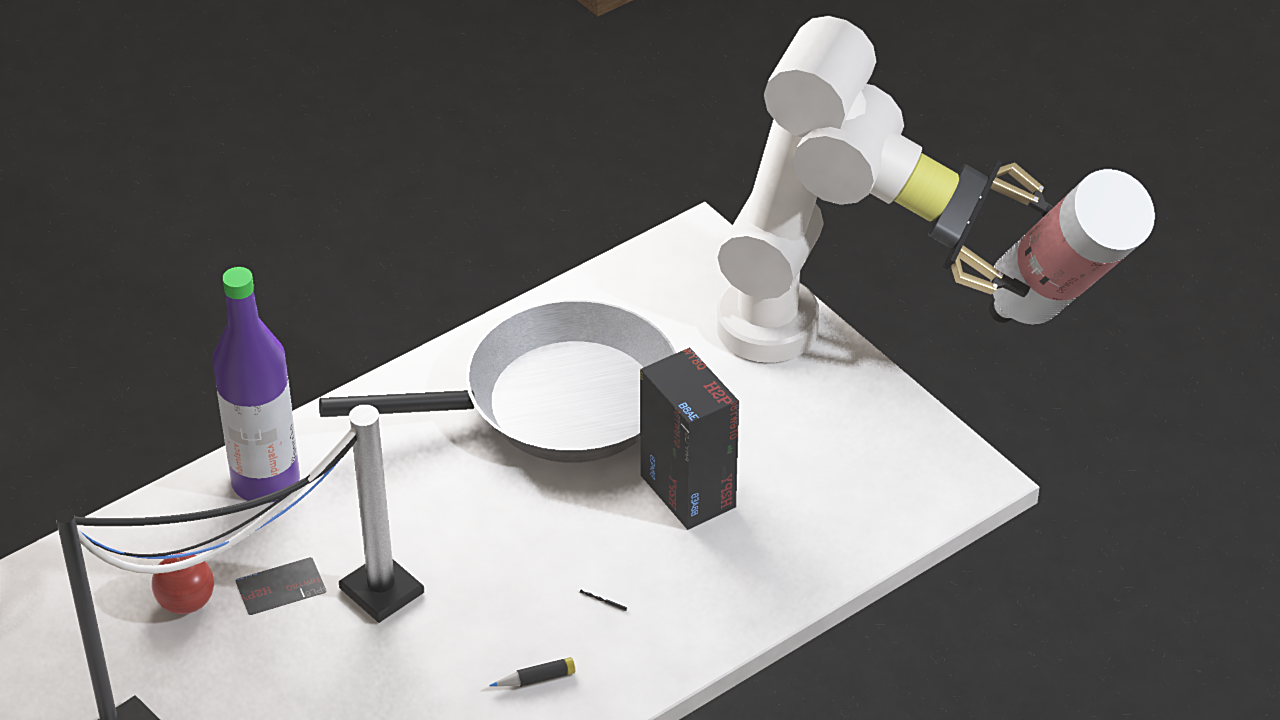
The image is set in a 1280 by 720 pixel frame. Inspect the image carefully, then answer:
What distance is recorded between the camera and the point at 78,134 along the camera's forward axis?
4828 millimetres

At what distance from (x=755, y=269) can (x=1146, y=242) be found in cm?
163.8

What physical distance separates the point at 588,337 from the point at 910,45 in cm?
190.2

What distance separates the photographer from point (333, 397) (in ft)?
10.150

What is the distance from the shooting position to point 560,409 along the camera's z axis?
10.414 feet

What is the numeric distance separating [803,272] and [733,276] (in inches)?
55.81

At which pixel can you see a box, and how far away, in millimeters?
(688, 437), 2947 millimeters

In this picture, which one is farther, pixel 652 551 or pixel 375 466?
pixel 652 551

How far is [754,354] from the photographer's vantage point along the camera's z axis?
126.84 inches

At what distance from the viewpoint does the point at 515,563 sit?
3.015 m

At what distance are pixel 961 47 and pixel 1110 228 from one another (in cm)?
215.5

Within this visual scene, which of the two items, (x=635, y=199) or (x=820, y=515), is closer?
(x=820, y=515)

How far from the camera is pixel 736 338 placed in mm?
3219

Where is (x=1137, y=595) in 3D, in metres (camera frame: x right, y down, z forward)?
(0.719, 0.340, 4.080)

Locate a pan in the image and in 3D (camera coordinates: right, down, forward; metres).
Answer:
[548, 380], at (-0.104, 0.023, 3.207)

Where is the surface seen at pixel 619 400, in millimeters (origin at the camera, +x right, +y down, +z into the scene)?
(-23, 46, 3184)

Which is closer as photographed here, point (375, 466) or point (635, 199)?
point (375, 466)

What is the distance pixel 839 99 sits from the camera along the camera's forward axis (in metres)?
2.932

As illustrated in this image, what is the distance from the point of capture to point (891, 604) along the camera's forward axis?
4069 millimetres
